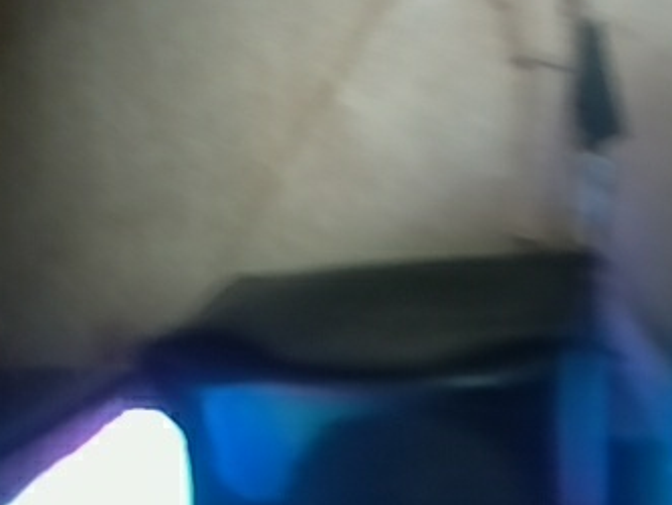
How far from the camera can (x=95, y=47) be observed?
93mm

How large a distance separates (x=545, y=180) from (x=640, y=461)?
36 mm

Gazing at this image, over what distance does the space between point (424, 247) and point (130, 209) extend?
0.043m

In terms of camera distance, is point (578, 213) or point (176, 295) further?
point (176, 295)

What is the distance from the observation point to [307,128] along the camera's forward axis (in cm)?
8.7

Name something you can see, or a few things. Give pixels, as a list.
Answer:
- black box (398, 352)

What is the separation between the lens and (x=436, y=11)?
7.8 cm

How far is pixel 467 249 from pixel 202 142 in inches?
1.52

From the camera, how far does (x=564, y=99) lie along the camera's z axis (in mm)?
76

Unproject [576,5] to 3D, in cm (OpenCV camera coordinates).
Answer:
(2.8, -2.9, 7.3)

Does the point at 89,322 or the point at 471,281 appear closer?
the point at 471,281

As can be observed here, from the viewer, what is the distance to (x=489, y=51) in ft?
0.253

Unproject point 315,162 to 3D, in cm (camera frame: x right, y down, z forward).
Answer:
(-0.3, -1.2, 8.7)

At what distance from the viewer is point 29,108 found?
99 millimetres

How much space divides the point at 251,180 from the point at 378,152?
0.018 m

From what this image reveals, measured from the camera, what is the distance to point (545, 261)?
0.080 meters

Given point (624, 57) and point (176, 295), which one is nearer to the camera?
point (624, 57)

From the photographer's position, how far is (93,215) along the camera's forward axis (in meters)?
0.100
